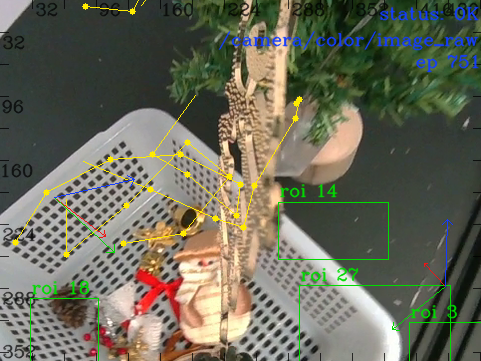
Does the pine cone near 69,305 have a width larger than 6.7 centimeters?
No.
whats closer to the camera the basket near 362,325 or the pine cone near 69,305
Looks like the basket.
